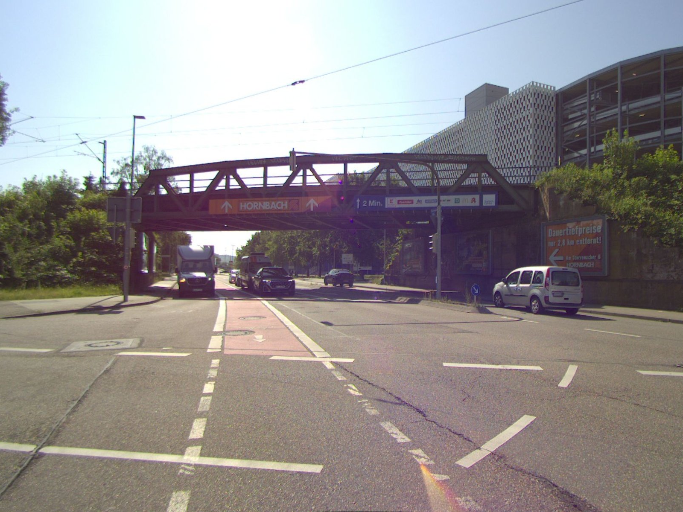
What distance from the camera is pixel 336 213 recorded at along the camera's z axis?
28.4 m

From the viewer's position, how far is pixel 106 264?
2652cm

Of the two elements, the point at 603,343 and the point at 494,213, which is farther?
the point at 494,213

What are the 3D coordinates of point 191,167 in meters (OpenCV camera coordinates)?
(-10.77, -6.11, 30.99)

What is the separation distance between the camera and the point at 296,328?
10.6 metres

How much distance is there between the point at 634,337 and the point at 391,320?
5.98 metres

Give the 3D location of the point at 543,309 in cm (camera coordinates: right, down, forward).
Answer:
(745, 190, 1508)

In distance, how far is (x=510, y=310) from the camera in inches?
616

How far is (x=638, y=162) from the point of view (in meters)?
21.6

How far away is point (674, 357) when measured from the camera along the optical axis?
7.06 m

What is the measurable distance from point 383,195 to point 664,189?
15.0m

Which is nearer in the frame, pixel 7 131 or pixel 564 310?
pixel 564 310

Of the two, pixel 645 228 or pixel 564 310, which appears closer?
pixel 564 310

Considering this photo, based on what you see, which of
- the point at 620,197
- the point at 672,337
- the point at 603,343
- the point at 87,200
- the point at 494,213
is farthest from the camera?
the point at 87,200

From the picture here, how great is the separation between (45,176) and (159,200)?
25.6 feet

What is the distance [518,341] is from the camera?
8.66 m

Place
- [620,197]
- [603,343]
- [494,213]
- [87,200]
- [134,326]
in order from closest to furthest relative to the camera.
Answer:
[603,343] < [134,326] < [620,197] < [494,213] < [87,200]

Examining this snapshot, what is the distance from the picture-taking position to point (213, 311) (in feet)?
48.2

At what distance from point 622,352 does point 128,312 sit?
46.9 ft

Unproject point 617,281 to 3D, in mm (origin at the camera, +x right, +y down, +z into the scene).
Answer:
(12695, 1118, 18632)

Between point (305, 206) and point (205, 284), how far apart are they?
8036 millimetres

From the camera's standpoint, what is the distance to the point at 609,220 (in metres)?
19.2

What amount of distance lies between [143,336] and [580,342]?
9.47 metres
